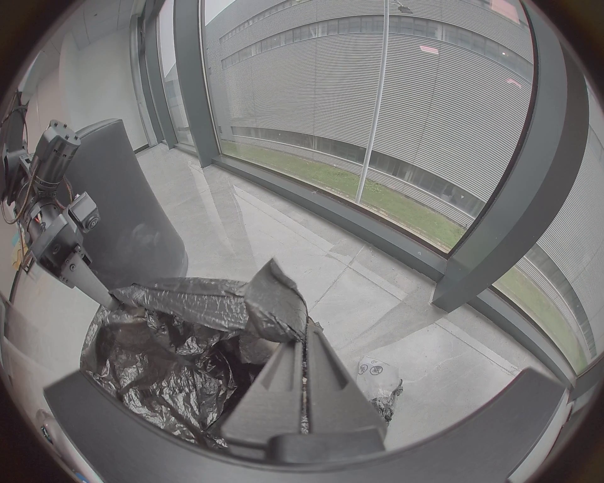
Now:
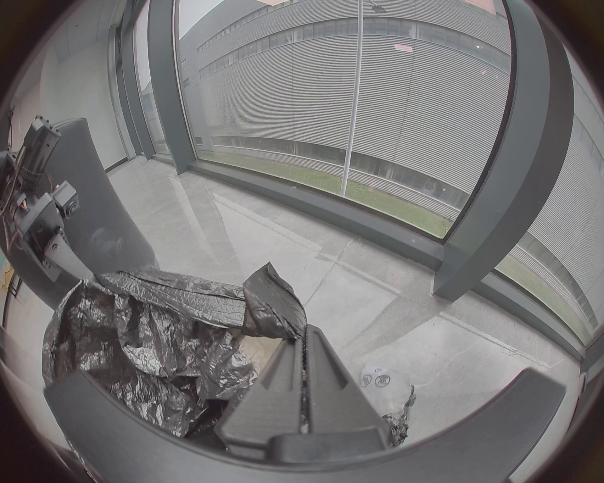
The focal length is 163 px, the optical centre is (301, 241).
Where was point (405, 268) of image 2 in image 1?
[409, 277]
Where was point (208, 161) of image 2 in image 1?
[232, 157]
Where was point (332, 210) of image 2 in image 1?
[349, 217]
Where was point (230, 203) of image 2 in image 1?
[253, 202]
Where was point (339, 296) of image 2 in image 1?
[348, 296]
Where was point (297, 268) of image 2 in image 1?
[313, 268]
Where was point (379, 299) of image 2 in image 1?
[383, 302]
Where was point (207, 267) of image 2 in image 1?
[232, 261]
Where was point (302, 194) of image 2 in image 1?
[321, 199]
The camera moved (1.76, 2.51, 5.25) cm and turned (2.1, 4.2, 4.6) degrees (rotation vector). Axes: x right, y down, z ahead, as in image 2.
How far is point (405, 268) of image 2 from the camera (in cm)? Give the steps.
Match in image 1: (409, 277)
Lens distortion: too large to triangulate
Depth by eye ≈ 40.0 cm
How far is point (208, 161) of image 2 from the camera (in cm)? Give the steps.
Match in image 1: (232, 157)
Lens distortion: too large to triangulate
Depth by eye ≈ 87.8 cm
